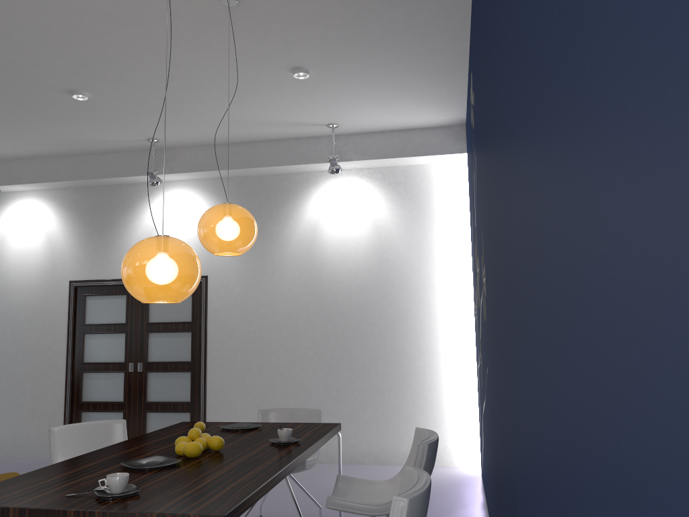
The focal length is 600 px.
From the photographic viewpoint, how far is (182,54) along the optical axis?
4.55 meters

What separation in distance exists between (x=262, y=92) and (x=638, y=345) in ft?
16.5

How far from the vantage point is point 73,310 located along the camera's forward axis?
7.10 meters

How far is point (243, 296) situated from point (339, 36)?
3350 millimetres

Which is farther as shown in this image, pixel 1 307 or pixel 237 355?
pixel 1 307

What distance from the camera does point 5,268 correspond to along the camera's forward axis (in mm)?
7347

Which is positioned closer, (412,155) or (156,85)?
(156,85)

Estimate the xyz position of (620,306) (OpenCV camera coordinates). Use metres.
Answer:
(0.32, 0.06, 0.69)

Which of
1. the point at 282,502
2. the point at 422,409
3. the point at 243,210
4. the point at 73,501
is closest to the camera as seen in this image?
the point at 73,501

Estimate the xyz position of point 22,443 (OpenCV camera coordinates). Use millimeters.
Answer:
(-3786, 2180, 7017)

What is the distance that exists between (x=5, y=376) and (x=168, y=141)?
3504 mm

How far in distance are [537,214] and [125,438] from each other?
3673mm

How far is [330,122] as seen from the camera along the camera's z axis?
6071mm

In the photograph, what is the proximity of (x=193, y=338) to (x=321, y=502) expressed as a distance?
8.80 feet

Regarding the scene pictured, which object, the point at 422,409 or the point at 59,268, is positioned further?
the point at 59,268

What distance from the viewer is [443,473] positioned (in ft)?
19.1

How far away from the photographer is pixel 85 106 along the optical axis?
5.53 meters

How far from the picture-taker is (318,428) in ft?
12.3

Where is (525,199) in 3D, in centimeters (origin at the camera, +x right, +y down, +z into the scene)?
(46, -15, 153)

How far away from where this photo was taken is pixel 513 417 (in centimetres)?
210

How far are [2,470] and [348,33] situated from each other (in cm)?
568

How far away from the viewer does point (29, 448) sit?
7.00 meters

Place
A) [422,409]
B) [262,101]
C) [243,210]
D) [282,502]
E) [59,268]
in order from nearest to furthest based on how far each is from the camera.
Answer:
[243,210]
[282,502]
[262,101]
[422,409]
[59,268]
